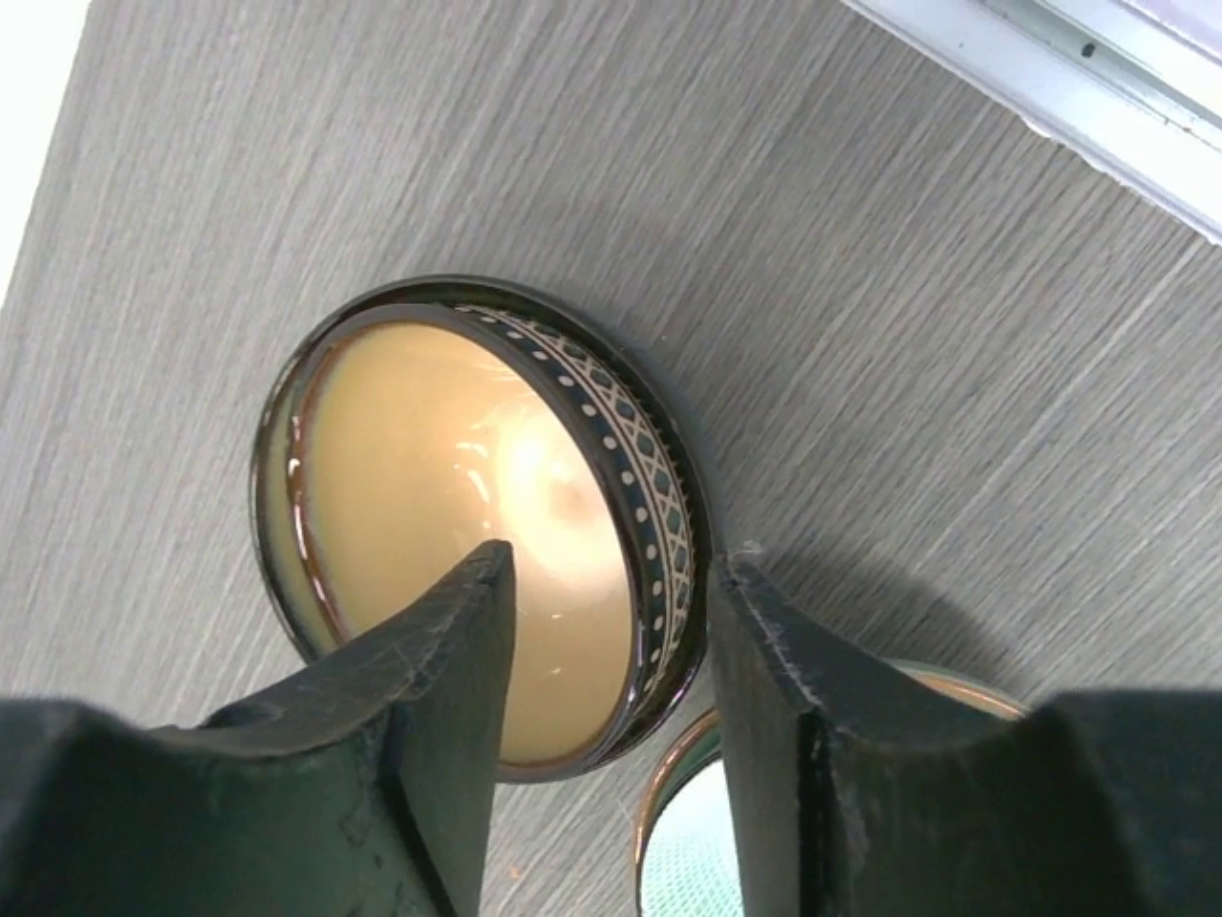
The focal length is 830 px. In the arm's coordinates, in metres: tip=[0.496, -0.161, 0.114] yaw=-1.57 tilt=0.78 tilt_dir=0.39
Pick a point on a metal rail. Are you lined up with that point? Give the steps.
Metal rail: at (1163, 115)
Where the gripper would land if it went straight down: (642, 544)
Gap right in the image ≈ 0.100 m
Gap up in the image ≈ 0.091 m
Image right, in the arm's axes = (cos(yaw), sin(yaw)) = (cos(-1.57), sin(-1.57)) = (0.001, -1.000)
Image up, in the arm's axes = (-sin(yaw), cos(yaw)) = (1.000, 0.001)
Move = gap right · image right + gap up · image up = 0.100 · (0.001, -1.000) + 0.091 · (1.000, 0.001) = (0.091, -0.100) m
Goal = tip + move = (0.496, -0.161) + (0.091, -0.100) = (0.587, -0.261) m
Distance to move = √(0.091² + (-0.100)²) = 0.135 m
Lined up (within 0.02 m)? 0.135 ≥ 0.02, so no
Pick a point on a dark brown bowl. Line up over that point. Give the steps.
Dark brown bowl: at (421, 461)
Where the gripper would land if it went straight down: (642, 544)
Gap right in the image ≈ -0.068 m
Gap up in the image ≈ 0.009 m
Image right, in the arm's axes = (cos(yaw), sin(yaw)) = (cos(-1.57), sin(-1.57)) = (0.001, -1.000)
Image up, in the arm's axes = (-sin(yaw), cos(yaw)) = (1.000, 0.001)
Move = gap right · image right + gap up · image up = -0.068 · (0.001, -1.000) + 0.009 · (1.000, 0.001) = (0.009, 0.068) m
Goal = tip + move = (0.496, -0.161) + (0.009, 0.068) = (0.505, -0.093) m
Distance to move = √(0.009² + 0.068²) = 0.069 m
Already lined up (within 0.02 m)? 0.069 ≥ 0.02, so no
